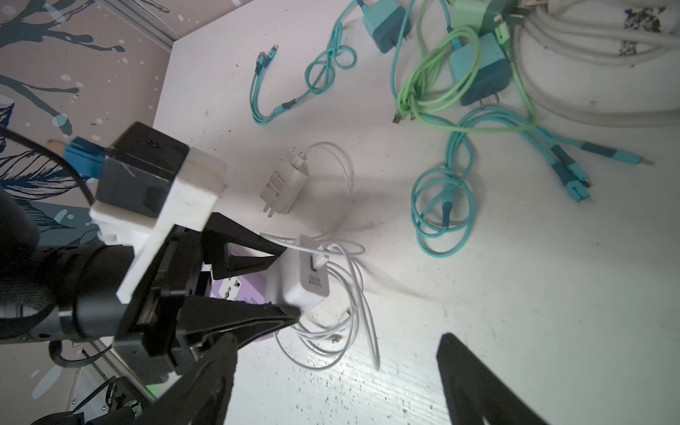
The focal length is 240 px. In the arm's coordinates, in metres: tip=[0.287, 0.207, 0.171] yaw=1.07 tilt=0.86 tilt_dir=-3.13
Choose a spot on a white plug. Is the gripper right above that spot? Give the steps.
White plug: pixel (284, 185)
Spot straight below the gripper: (418, 303)
Gap right in the picture ≈ -0.150 m
Gap up in the picture ≈ 0.131 m
Picture right, in the arm's axes = (cos(yaw), sin(yaw)) = (cos(1.07), sin(1.07)) = (0.480, 0.877)
Picture up, in the arm's axes = (-sin(yaw), cos(yaw)) = (-0.877, 0.480)
Move = gap right × picture right + gap up × picture up = -0.150 × (0.480, 0.877) + 0.131 × (-0.877, 0.480) = (-0.187, -0.069) m
Goal = tip + move = (0.287, 0.207) + (-0.187, -0.069) = (0.100, 0.138) m
Distance to move = √((-0.187)² + (-0.069)²) = 0.199 m
Lined up (within 0.02 m)? 0.199 ≥ 0.02, so no
